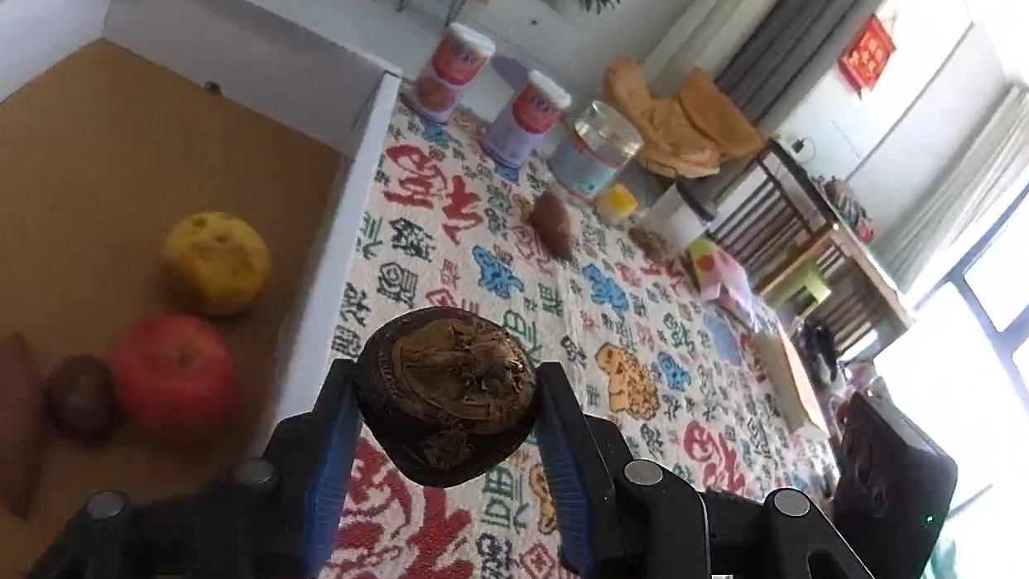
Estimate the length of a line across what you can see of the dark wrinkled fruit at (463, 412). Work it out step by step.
Actual size: about 4.0 cm
Endpoints: (399, 317), (498, 464)
Apparent size = sqrt((498 - 399)^2 + (464 - 317)^2) = 177 px
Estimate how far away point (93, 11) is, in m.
0.359
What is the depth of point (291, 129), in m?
0.466
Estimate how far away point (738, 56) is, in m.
2.544
